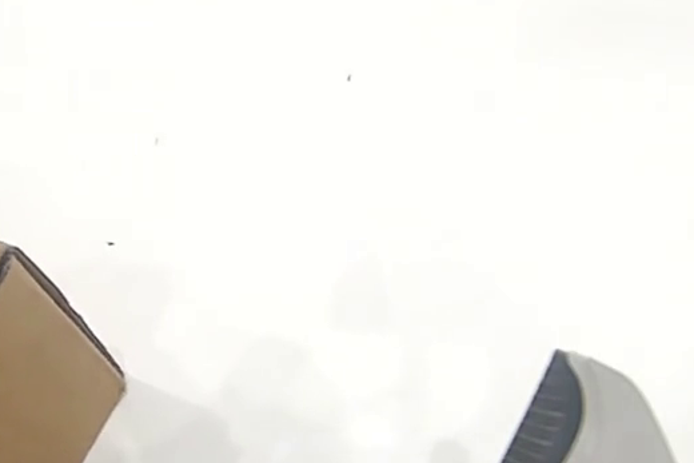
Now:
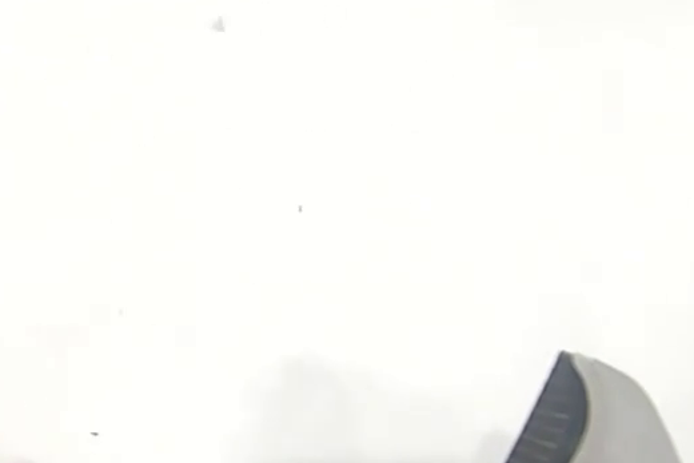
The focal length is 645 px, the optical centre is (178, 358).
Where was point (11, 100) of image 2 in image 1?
out of view
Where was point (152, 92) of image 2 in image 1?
out of view
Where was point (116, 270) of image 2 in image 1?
[159, 103]
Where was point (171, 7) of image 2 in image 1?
out of view
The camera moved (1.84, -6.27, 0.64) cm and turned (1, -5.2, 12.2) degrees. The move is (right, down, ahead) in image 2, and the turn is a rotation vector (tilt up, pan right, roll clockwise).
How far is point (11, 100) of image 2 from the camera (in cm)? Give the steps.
In image 1: out of view, so can't triangulate
Depth ≈ 31.3 cm
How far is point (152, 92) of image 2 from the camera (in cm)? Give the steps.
In image 1: out of view, so can't triangulate
Depth ≈ 28.3 cm
